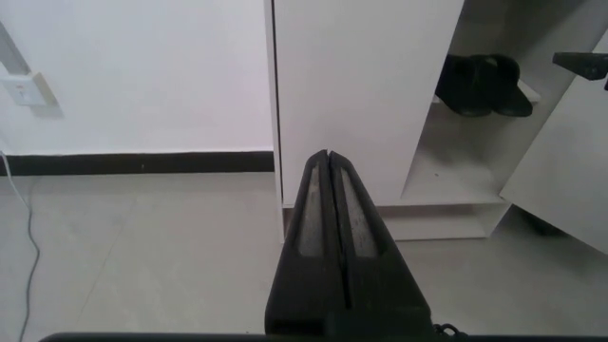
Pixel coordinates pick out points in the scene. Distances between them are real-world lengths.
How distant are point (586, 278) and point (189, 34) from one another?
1099 millimetres

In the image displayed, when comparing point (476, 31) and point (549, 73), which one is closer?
point (549, 73)

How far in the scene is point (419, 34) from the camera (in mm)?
437

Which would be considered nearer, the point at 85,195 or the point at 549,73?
the point at 549,73

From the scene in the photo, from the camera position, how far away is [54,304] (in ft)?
2.175

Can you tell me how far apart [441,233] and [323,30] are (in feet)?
2.025

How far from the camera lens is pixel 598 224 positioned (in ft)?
1.895

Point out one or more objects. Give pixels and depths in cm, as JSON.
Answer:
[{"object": "floor", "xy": [142, 247], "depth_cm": 75.9}]

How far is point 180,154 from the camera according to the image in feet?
2.897

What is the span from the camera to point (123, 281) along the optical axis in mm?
699

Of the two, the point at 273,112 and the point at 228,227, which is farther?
the point at 228,227

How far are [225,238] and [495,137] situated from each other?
0.701 m

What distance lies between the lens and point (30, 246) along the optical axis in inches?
29.70

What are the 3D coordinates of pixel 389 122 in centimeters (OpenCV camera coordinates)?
(15.2, -9.1, 53.5)

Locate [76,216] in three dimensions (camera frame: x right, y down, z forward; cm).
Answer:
(-59.5, 11.0, 81.5)

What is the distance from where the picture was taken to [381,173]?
618 mm

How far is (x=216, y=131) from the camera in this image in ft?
2.791

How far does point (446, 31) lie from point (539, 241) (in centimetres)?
67.6
